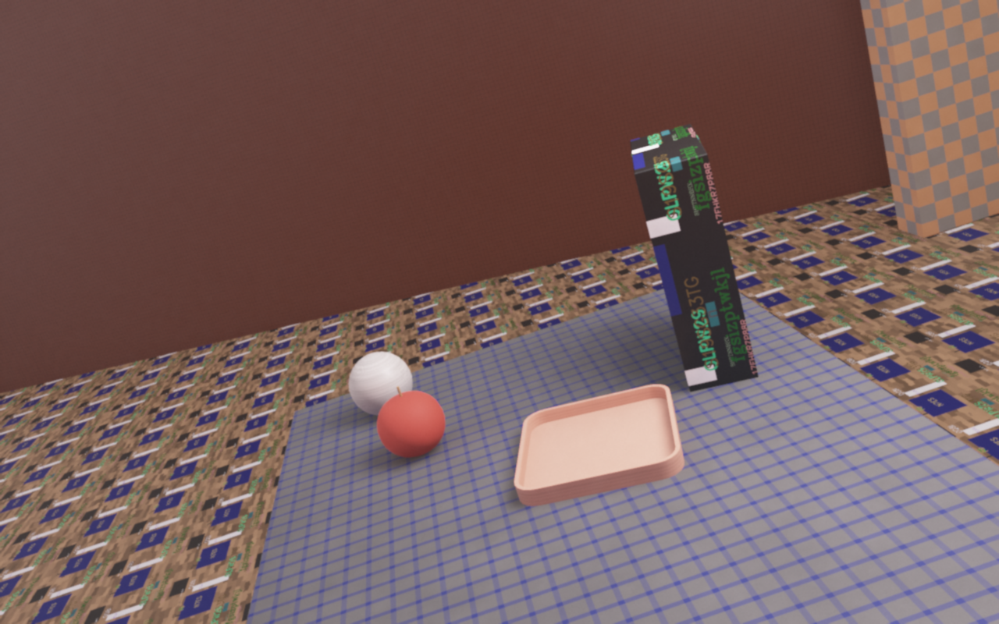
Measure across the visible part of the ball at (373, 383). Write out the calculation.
Physical size ≈ 6.4 cm
Endpoints: (353, 399), (403, 362)
Size in pixels = sqrt((403 - 353)^2 + (399 - 362)^2) = 62 px
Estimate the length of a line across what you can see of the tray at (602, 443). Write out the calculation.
Physical size ≈ 13.3 cm
Endpoints: (517, 461), (676, 428)
Size in pixels = sqrt((676 - 517)^2 + (461 - 428)^2) = 162 px
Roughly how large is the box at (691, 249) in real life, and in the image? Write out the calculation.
Physical size ≈ 24.3 cm
Endpoints: (662, 131), (725, 384)
Size in pixels = sqrt((725 - 662)^2 + (384 - 131)^2) = 261 px
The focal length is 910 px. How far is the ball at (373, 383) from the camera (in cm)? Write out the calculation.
Distance from the camera = focal length * physical size / size in pixels = 910 * 6.4 / 62 = 93.9 cm
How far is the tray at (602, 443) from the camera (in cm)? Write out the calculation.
Distance from the camera = focal length * physical size / size in pixels = 910 * 13.3 / 162 = 74.7 cm
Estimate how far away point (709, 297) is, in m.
0.770
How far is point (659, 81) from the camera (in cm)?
336.3
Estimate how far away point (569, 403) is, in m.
0.820
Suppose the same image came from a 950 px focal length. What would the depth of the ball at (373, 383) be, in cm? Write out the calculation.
Distance from the camera = focal length * physical size / size in pixels = 950 * 6.4 / 62 = 98.1 cm
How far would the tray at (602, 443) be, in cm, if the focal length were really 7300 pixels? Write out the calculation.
Distance from the camera = focal length * physical size / size in pixels = 7300 * 13.3 / 162 = 599.3 cm
